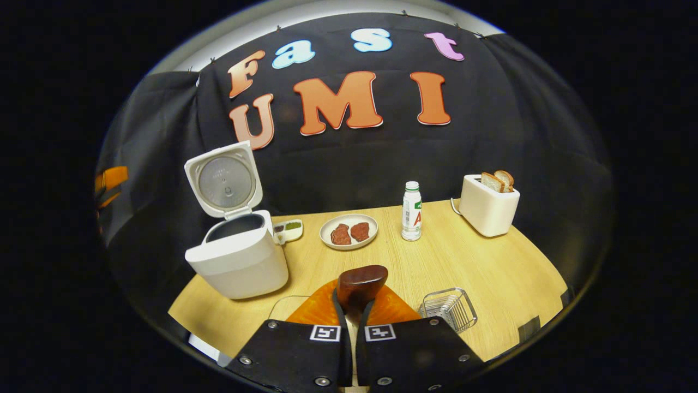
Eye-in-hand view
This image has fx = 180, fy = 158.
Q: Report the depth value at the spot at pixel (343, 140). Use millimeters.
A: 723 mm
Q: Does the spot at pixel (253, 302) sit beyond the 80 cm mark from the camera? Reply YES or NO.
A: NO
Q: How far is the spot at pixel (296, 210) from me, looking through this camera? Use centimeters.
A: 91.8 cm
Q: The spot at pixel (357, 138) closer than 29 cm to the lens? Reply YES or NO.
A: NO
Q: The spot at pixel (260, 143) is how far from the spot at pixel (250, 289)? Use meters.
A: 0.764 m
